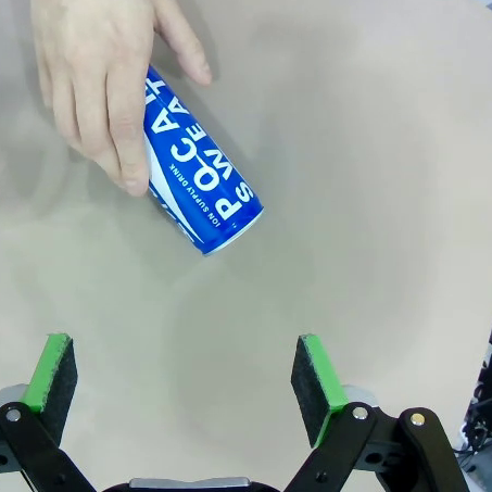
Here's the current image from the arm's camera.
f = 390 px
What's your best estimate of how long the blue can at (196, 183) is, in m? 0.089
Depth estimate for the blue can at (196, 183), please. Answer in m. 0.228
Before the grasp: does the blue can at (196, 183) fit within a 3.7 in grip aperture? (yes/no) yes
